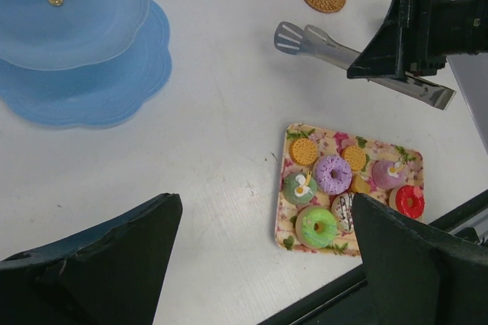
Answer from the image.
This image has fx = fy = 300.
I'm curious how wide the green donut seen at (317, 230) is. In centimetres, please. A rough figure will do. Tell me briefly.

Maybe 7 cm.

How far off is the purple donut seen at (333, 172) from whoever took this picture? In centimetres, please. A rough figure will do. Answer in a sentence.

It's about 52 cm away.

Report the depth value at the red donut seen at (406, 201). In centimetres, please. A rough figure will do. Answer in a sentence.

That's 54 cm.

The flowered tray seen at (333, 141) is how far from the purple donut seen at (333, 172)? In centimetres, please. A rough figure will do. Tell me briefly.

6 cm or so.

